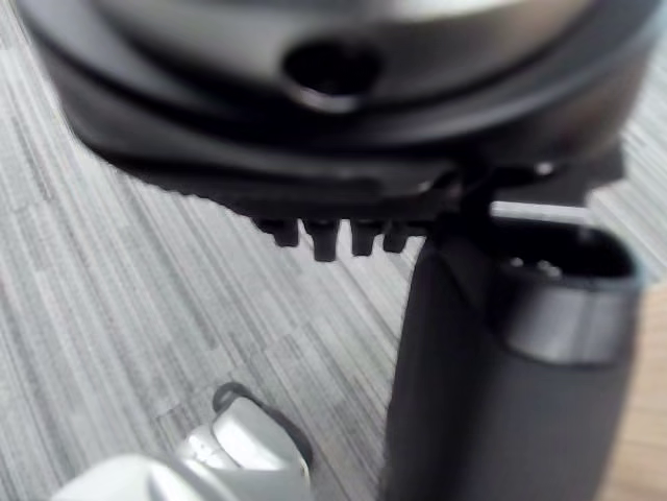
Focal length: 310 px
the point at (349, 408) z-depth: 0.576 m
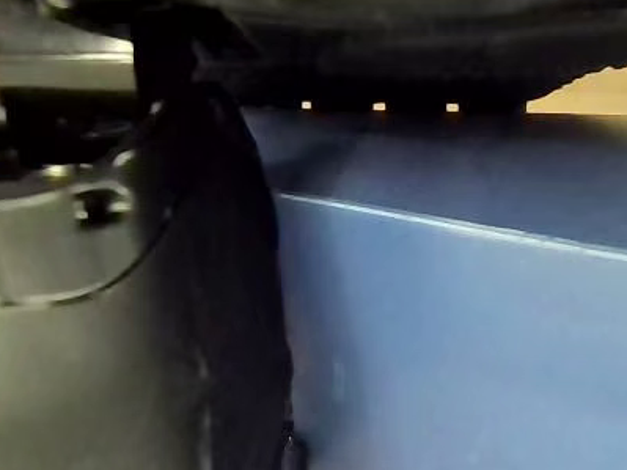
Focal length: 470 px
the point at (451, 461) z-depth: 0.082 m
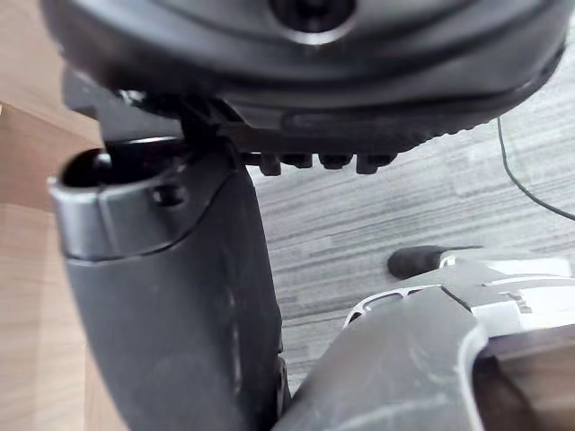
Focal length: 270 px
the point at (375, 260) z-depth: 0.601 m
